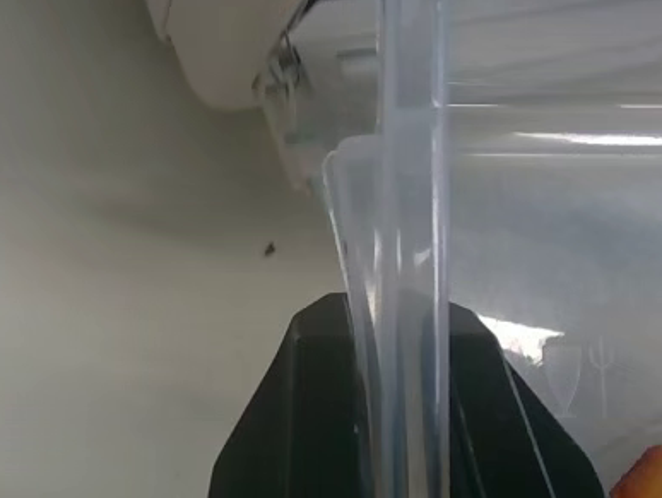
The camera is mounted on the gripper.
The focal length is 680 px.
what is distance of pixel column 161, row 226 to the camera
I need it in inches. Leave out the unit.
6.0
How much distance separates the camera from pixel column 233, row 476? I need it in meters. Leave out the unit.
0.064
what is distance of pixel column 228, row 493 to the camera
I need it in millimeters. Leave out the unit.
63
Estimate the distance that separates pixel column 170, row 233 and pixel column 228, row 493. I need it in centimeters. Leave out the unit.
9.6
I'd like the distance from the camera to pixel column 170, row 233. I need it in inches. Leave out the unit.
6.0
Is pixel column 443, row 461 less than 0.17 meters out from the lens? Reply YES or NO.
YES
